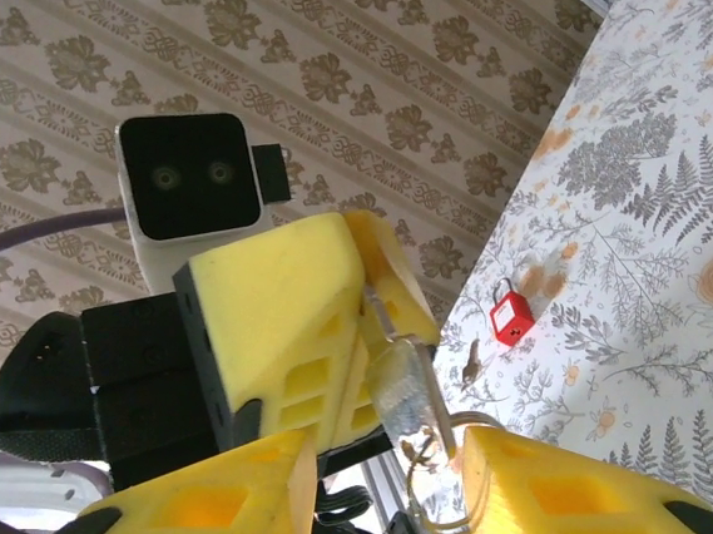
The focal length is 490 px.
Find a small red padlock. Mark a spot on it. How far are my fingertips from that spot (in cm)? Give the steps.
Where the fingertips would meet: pixel (389, 451), depth: about 9.3 cm
Small red padlock: pixel (511, 316), depth: about 49.9 cm
Ahead = object depth - fingertip depth = 49.9 - 9.3 = 40.6 cm
Right of the fingertips: about 13.0 cm
Down from the fingertips: about 1.7 cm
Distance = sqrt(ahead^2 + right^2 + down^2) = sqrt(40.6^2 + 13.0^2 + 1.7^2) = 42.7 cm
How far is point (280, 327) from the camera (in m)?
0.089
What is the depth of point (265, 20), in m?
0.636
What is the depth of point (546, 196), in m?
0.581
